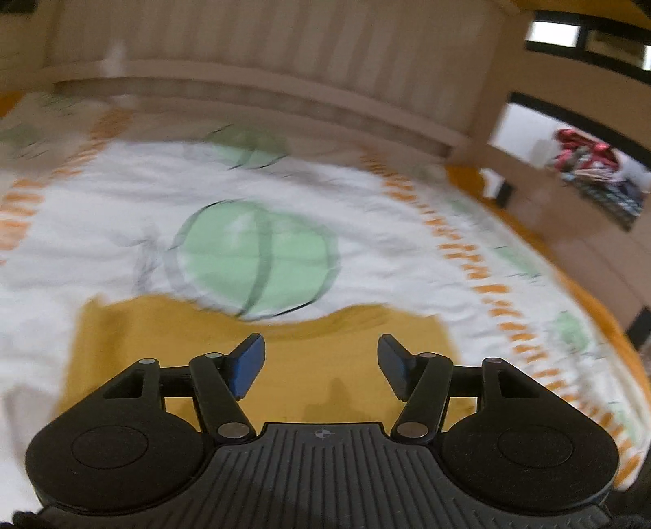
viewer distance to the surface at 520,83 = 81.2 cm
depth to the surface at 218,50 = 76.3 cm
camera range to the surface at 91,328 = 22.7 cm
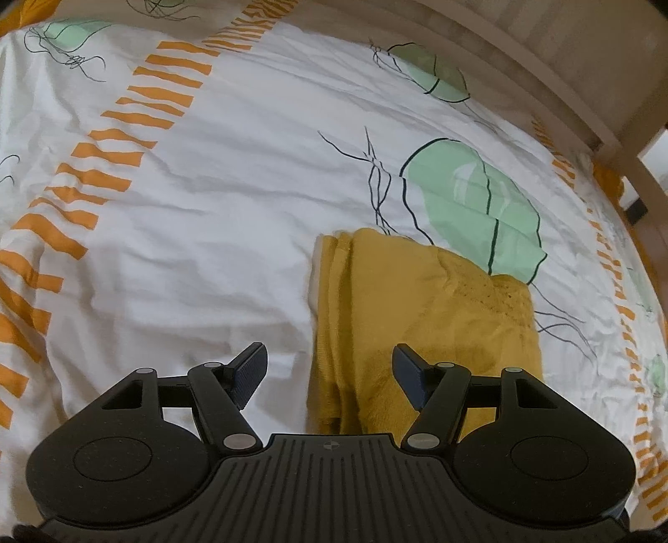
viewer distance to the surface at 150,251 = 18.3 cm
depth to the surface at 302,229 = 23.8 cm
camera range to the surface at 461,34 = 66.6 cm
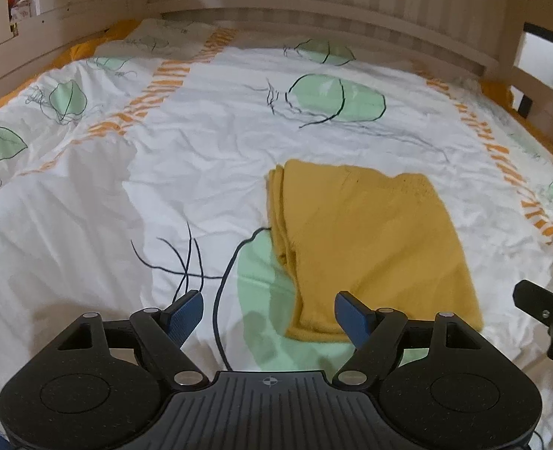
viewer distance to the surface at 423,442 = 3.6 cm
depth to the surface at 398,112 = 53.4 cm
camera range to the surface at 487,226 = 30.9 cm
